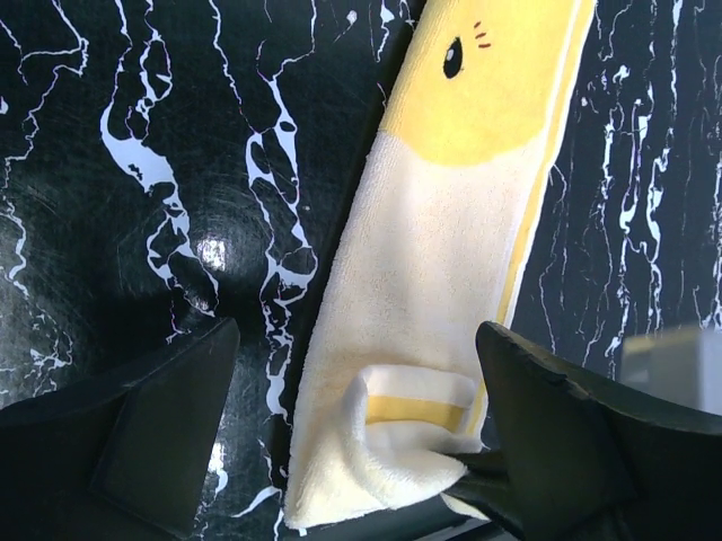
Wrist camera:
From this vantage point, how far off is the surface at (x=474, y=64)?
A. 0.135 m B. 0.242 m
B.

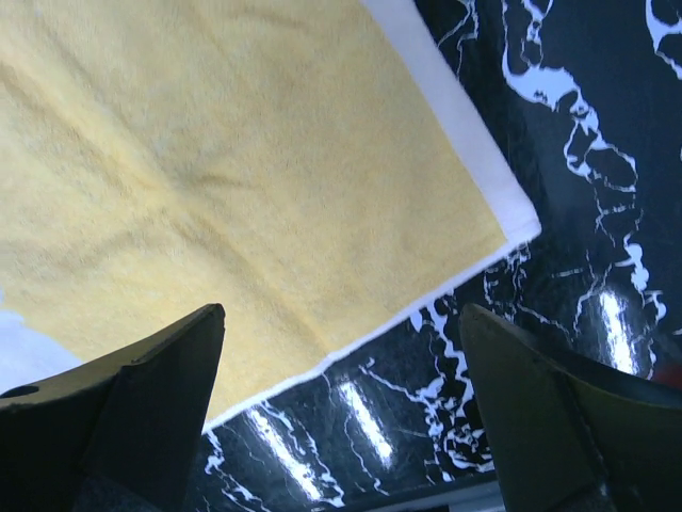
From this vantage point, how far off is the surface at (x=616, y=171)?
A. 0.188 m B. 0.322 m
A.

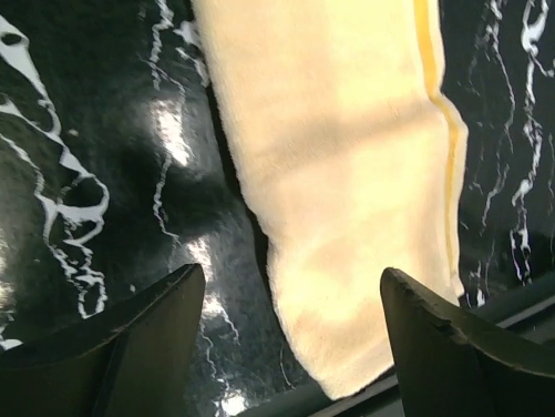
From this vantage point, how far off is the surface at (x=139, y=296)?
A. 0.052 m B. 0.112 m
B.

